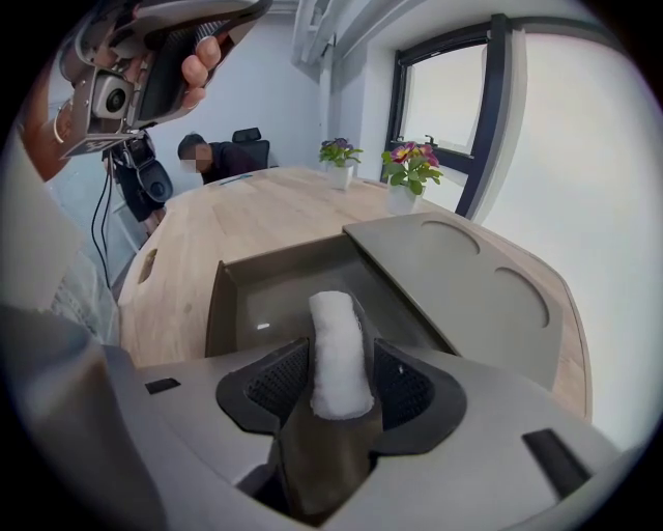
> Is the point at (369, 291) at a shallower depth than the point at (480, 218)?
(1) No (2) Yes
(2) Yes
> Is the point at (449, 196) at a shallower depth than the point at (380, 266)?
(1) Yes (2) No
(2) No
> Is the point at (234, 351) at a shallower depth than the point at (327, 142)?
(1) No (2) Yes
(2) Yes
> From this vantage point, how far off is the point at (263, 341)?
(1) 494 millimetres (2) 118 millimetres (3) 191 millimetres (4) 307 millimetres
(2) 118 millimetres
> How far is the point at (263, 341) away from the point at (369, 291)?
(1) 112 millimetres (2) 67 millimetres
(1) 112 millimetres
